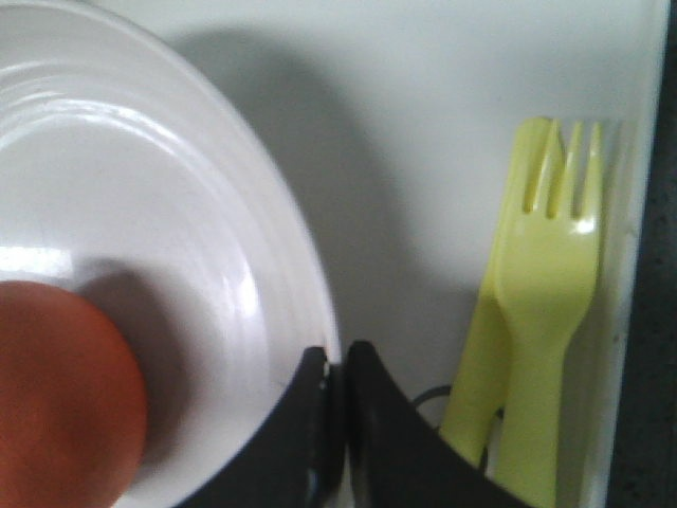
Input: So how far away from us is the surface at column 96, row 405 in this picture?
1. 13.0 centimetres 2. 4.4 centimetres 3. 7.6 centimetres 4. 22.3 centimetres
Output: 1.
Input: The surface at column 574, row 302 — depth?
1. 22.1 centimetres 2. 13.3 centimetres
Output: 2.
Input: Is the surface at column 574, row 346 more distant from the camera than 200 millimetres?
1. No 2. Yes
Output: 1.
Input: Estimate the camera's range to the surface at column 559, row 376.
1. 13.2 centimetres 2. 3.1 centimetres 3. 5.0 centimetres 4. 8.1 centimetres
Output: 1.
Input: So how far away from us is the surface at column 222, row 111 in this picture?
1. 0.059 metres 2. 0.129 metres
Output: 2.
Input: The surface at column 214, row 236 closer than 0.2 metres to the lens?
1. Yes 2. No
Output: 1.
